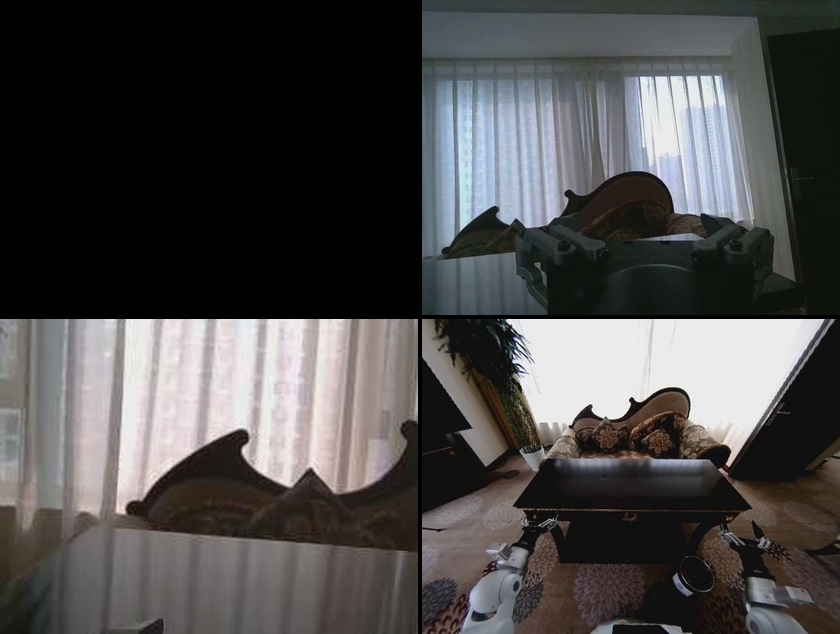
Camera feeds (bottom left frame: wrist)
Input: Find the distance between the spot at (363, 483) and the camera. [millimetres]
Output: 2494 millimetres
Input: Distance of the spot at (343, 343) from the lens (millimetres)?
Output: 2463 millimetres
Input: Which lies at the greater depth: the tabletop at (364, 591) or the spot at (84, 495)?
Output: the spot at (84, 495)
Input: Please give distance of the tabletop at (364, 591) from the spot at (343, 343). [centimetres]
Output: 207.9 centimetres
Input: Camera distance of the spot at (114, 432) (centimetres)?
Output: 254.8 centimetres
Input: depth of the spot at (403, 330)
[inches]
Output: 95.6 inches
